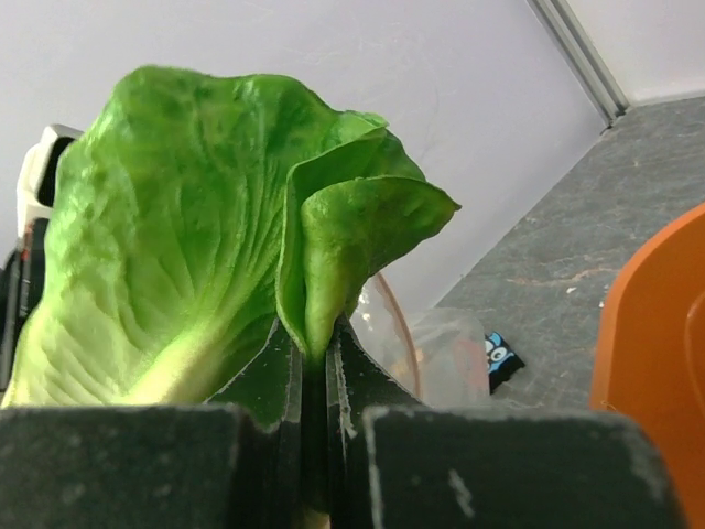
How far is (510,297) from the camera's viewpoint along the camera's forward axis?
0.59 m

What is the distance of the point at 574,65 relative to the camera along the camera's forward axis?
29.66 inches

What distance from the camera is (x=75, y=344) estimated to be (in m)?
0.13

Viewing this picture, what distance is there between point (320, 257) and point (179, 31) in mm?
622

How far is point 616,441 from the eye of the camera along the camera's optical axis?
0.111 feet

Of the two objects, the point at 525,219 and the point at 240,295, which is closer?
the point at 240,295

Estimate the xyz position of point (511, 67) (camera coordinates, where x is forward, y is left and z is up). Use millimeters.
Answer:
(734, -240, 298)

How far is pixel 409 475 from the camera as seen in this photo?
31 millimetres

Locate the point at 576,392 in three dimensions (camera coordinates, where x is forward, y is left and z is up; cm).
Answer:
(42.5, -19.4, -11.2)

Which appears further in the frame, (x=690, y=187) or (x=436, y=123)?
(x=436, y=123)

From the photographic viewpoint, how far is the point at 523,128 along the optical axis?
2.493 ft

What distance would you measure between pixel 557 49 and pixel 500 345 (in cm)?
50.3

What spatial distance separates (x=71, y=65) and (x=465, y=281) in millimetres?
591

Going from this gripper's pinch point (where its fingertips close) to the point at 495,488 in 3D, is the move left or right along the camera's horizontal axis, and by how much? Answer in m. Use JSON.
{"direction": "right", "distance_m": 0.020}

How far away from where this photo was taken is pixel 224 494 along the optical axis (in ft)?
0.10

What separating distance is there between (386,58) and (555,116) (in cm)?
29.2

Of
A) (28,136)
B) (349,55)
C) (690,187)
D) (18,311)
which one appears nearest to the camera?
(18,311)

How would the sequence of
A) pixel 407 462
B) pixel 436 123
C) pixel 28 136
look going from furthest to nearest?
pixel 436 123, pixel 28 136, pixel 407 462

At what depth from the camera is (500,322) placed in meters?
0.56

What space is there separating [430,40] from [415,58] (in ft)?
0.11

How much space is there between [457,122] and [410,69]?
107 mm

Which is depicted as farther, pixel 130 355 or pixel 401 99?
pixel 401 99

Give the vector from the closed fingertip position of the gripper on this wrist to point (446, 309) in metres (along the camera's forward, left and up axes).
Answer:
(0.512, -0.139, -0.044)

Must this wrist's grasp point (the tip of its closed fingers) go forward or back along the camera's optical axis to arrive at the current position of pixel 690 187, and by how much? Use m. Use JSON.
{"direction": "forward", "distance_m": 0.365}

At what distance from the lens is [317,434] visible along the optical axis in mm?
98

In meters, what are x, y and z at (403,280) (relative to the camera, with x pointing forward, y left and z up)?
(0.759, -0.080, -0.025)

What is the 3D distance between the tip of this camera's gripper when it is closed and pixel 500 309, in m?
0.47
